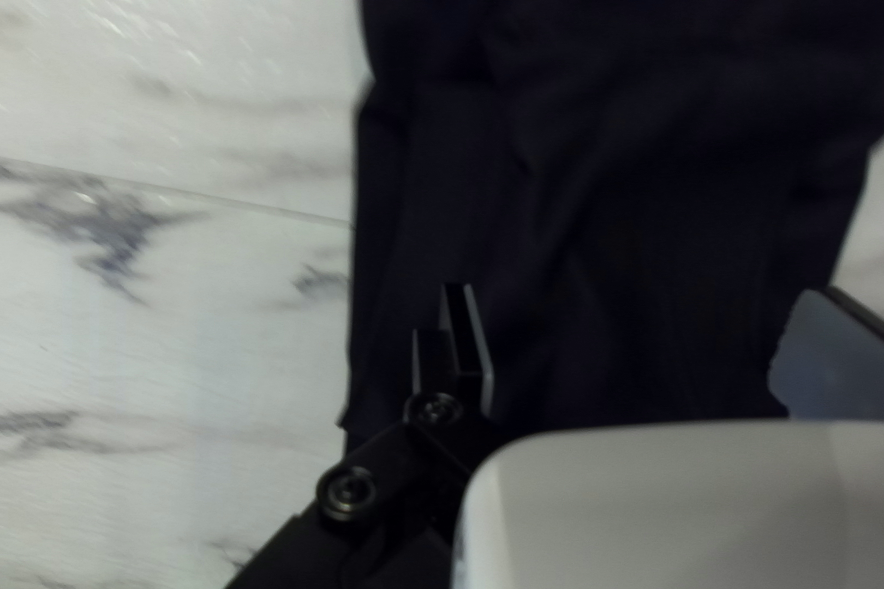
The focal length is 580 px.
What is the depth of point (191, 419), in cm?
27.7
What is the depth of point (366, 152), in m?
0.214
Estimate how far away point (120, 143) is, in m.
0.226
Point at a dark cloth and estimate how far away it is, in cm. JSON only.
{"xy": [644, 163], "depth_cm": 20.9}
